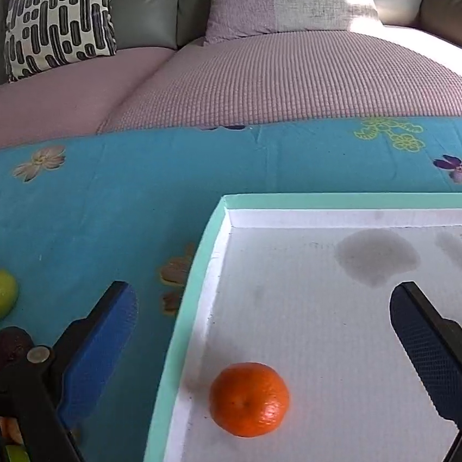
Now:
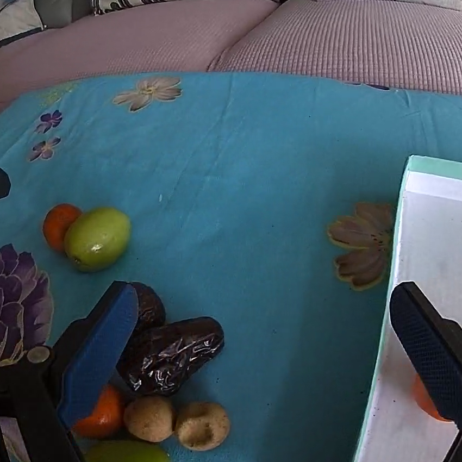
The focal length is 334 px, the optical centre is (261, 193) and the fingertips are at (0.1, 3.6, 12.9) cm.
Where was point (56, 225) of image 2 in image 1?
out of view
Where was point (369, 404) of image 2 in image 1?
[176, 420]
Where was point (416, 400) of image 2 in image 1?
[222, 416]
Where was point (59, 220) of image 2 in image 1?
out of view
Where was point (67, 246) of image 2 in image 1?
out of view
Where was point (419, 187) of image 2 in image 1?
[241, 222]
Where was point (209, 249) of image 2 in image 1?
[70, 296]
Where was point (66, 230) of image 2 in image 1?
out of view
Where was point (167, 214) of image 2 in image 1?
[44, 271]
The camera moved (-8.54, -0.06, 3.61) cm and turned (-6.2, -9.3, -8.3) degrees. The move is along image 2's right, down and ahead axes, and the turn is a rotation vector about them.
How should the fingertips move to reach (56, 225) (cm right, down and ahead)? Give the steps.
In image 1: out of view, so can't triangulate
Depth ≈ 20.5 cm
Right of the camera ≈ -14.6 cm
Down from the camera ≈ 2.3 cm
From the fingertips = (right, down, depth) − fingertips = (-14.6, 2.3, 20.5) − (0.1, 3.6, 12.9) = (-14.7, -1.3, 7.6) cm
Is that point where the fingertips would close? no
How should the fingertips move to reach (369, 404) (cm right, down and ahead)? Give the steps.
In image 1: (176, 420)
Lens distortion: too large to triangulate
Depth ≈ 11.1 cm
Right of the camera ≈ 4.4 cm
Down from the camera ≈ 8.6 cm
From the fingertips = (right, down, depth) − fingertips = (4.4, 8.6, 11.1) − (0.1, 3.6, 12.9) = (4.3, 5.0, -1.8) cm
Is that point where the fingertips would close? no
